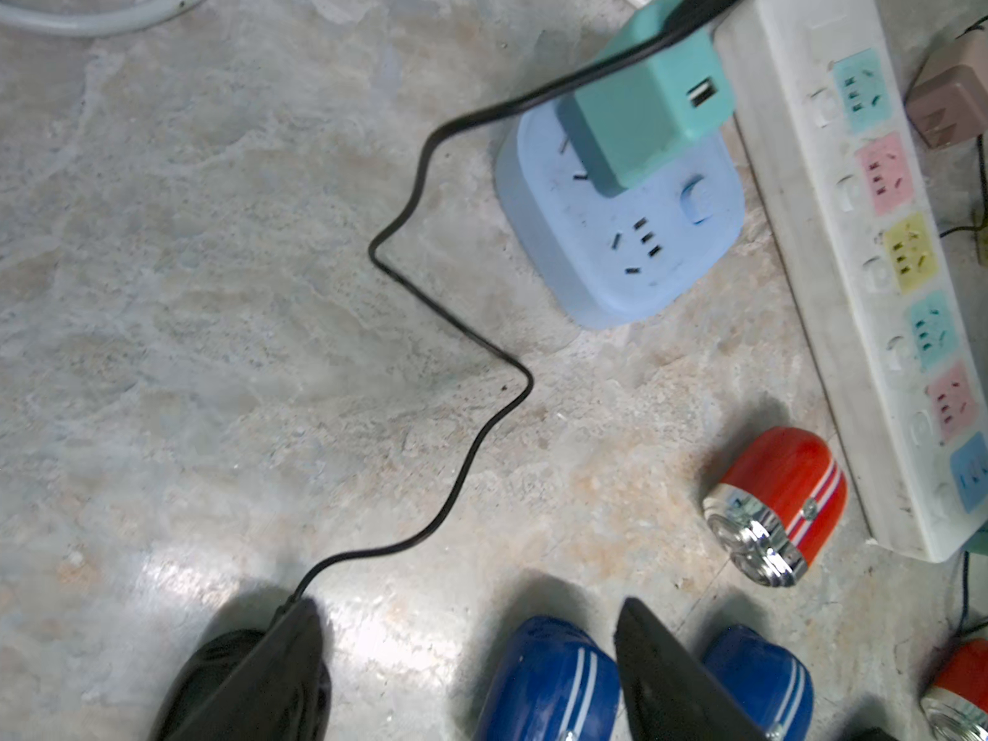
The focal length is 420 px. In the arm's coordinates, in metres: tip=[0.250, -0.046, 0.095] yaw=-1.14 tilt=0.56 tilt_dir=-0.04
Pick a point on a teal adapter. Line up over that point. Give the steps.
Teal adapter: pixel (648, 110)
Where the gripper would land: (413, 510)
Offset right in the picture: about 0.063 m
Offset up in the picture: about 0.130 m
Picture right, in the arm's axes = (cos(yaw), sin(yaw)) = (cos(-1.14), sin(-1.14)) = (0.418, -0.909)
Picture up, in the arm's axes = (-sin(yaw), cos(yaw)) = (0.909, 0.418)
Move = offset right * picture right + offset up * picture up = 0.063 * (0.418, -0.909) + 0.130 * (0.909, 0.418) = (0.145, -0.003) m
Target = tip + move = (0.250, -0.046) + (0.145, -0.003) = (0.395, -0.049) m
Distance to move = sqrt(0.145^2 + (-0.003)^2) = 0.145 m
Lined up to begin with (within 0.02 m)? 0.145 >= 0.02, so no
